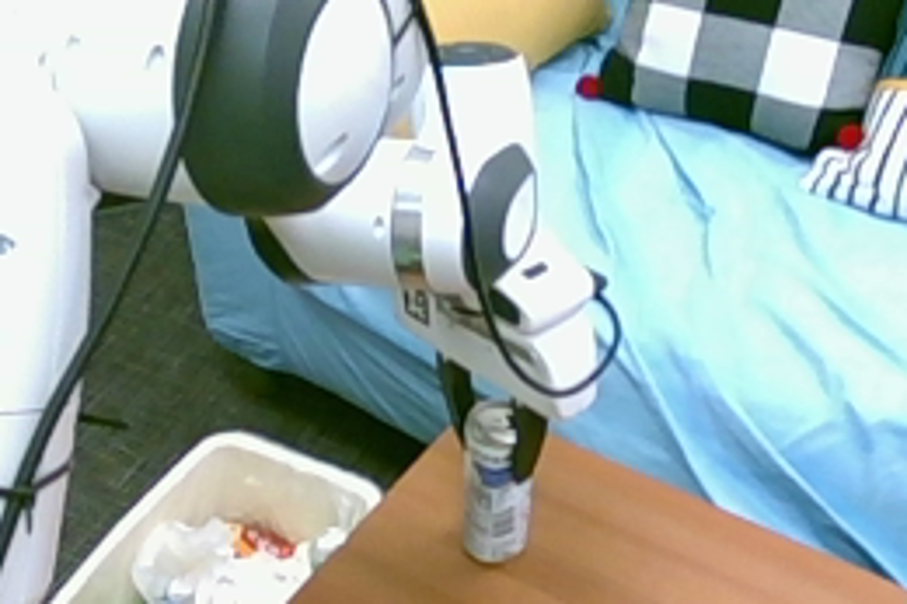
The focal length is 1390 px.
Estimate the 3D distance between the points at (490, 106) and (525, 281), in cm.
13.0
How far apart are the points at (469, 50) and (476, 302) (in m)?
0.172
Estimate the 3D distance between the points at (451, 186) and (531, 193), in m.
0.068
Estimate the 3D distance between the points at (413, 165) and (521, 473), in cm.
31.1
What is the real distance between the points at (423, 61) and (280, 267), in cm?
27.2
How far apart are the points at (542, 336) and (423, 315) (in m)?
0.151
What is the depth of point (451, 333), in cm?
106.3
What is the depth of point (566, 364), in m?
0.974
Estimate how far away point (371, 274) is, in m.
0.885
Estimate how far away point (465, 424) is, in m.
1.142
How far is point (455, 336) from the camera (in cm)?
106.2
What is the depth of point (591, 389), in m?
1.000
